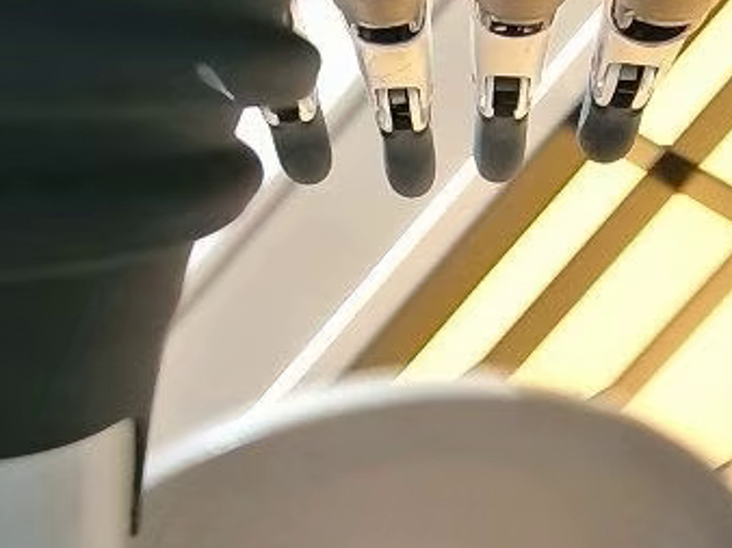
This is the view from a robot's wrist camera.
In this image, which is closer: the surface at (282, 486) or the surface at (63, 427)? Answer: surface at (63, 427)
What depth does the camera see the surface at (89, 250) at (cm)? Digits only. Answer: 6.3
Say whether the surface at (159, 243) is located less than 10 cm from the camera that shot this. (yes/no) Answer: yes
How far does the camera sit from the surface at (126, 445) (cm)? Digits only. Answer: 8.0
